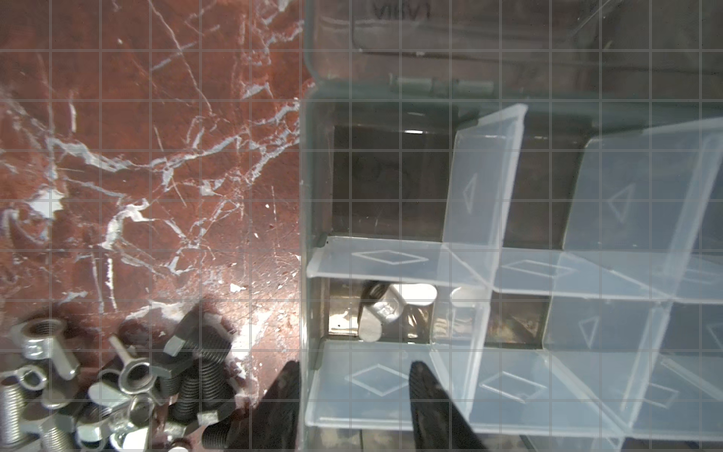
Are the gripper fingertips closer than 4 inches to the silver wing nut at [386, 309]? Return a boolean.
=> true
